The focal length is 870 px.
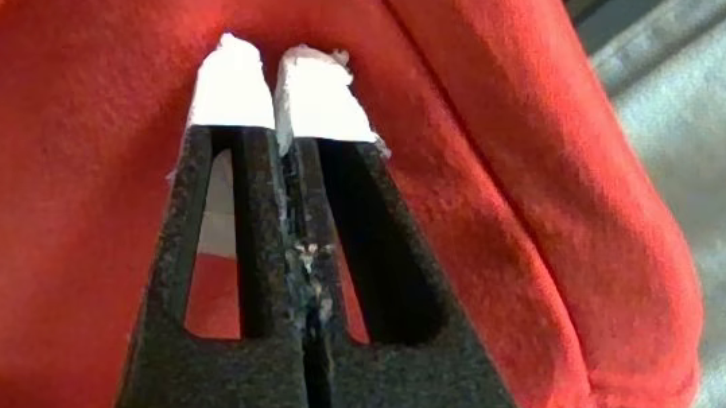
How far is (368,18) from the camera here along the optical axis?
0.135m

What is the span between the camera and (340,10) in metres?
0.134

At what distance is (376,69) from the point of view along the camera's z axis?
141 millimetres

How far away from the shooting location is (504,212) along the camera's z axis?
0.152m

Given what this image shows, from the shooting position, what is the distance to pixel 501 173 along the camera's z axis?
0.149 metres
